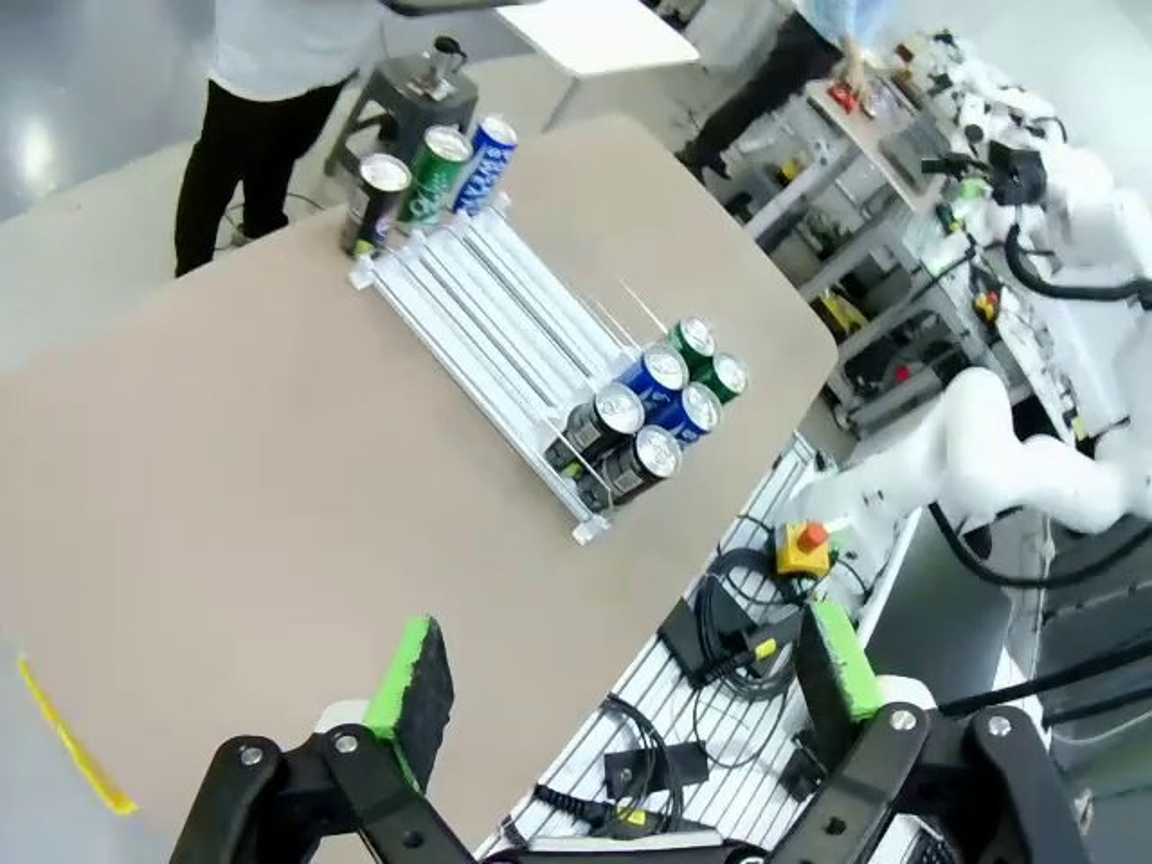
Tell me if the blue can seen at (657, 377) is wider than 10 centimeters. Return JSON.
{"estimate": false}
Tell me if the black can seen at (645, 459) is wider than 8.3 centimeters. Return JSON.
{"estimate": false}
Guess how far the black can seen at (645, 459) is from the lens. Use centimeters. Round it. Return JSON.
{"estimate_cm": 60}
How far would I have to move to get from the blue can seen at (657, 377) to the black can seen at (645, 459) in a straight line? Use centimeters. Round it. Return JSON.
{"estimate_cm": 9}
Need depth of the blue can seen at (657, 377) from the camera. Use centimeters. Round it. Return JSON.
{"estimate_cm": 63}
